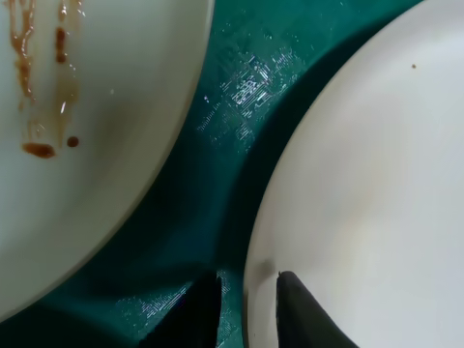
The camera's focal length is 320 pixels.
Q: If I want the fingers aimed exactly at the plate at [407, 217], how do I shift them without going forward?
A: 0.057 m to the right; 0.009 m up.
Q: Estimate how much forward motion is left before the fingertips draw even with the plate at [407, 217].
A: 0.023 m.
